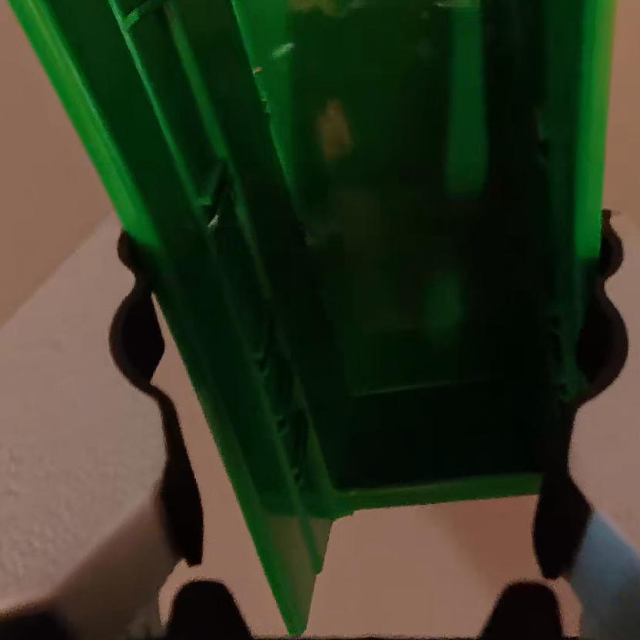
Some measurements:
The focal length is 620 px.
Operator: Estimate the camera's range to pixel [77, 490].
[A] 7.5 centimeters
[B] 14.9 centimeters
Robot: A
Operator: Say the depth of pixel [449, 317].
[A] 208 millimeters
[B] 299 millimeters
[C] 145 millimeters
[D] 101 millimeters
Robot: A
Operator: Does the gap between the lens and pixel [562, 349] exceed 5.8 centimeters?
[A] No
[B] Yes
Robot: B
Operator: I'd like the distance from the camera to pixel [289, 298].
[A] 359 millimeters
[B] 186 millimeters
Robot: B
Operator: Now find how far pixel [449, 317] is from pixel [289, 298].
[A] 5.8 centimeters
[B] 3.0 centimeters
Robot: A
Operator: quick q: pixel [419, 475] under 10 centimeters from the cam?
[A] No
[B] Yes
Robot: A
